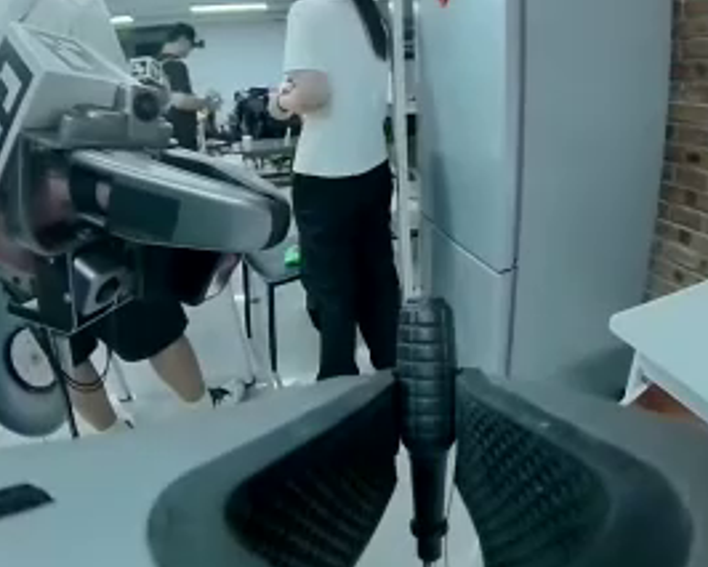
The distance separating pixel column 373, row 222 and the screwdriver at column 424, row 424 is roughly 1163mm.
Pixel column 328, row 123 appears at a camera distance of 1016mm.
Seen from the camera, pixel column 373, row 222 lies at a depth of 1259mm.
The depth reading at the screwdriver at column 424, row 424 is 120mm.
